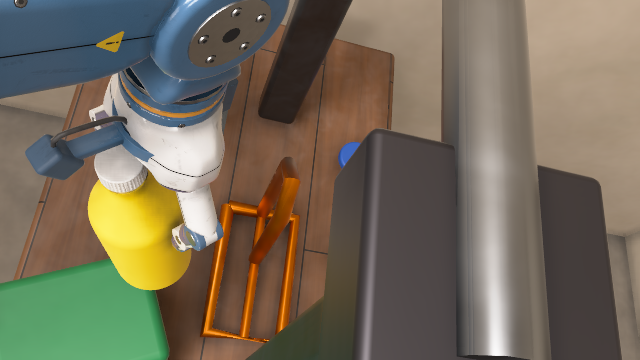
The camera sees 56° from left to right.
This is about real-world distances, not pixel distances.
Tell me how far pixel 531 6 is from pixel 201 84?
101.4 centimetres

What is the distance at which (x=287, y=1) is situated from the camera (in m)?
0.270

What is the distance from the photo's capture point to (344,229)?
0.225 meters

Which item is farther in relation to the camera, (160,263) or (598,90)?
(598,90)

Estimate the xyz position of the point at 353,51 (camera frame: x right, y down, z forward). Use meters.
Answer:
(0.059, -0.226, 1.048)

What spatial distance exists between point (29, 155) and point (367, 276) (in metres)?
0.223

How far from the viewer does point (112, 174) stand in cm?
38.3

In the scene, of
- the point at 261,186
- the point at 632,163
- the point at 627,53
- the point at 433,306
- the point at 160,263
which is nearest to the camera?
the point at 433,306

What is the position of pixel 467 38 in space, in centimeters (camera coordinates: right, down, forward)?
(5.9, -5.7, 24.0)

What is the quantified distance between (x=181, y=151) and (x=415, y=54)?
1043 millimetres

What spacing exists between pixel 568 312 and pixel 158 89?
0.673 feet

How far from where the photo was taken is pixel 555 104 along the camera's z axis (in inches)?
56.32

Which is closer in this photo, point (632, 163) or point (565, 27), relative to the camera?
point (565, 27)

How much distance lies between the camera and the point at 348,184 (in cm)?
23.3

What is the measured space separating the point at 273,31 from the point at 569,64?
116.8 cm

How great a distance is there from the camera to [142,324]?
601mm

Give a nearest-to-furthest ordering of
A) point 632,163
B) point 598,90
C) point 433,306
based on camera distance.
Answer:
point 433,306, point 598,90, point 632,163

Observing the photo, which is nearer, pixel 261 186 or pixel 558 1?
pixel 261 186

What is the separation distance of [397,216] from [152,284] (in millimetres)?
379

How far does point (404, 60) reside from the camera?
4.376 feet

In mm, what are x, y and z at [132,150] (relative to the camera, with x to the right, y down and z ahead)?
(-111, -18, 354)

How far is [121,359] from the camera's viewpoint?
0.583 meters

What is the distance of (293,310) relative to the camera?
0.834m
